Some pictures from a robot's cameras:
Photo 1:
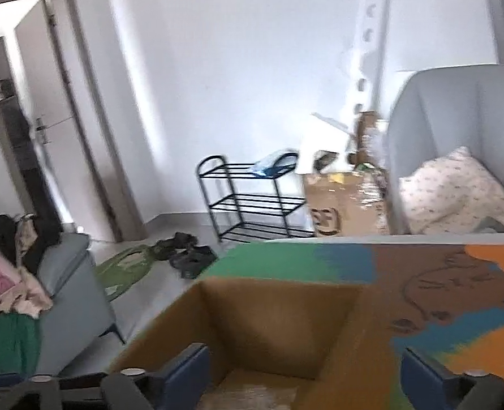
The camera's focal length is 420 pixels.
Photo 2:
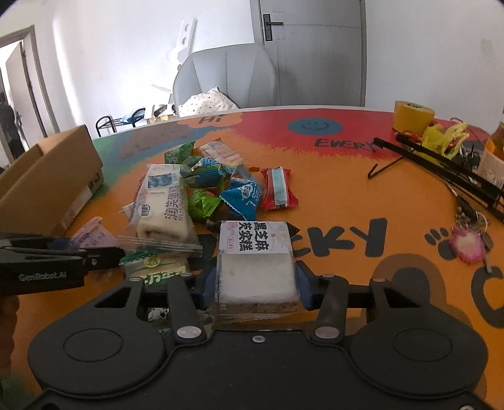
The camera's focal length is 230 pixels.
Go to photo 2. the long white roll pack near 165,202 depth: 0.2 m
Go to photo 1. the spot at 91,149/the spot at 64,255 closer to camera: The spot at 64,255
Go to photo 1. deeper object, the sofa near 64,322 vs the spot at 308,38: The spot at 308,38
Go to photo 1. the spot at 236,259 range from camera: 0.6 m
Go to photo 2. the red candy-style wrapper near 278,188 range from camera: 0.2 m
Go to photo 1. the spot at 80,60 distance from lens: 2.6 m
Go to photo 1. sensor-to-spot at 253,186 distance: 2.5 m
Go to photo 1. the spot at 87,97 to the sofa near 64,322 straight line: 1.7 m
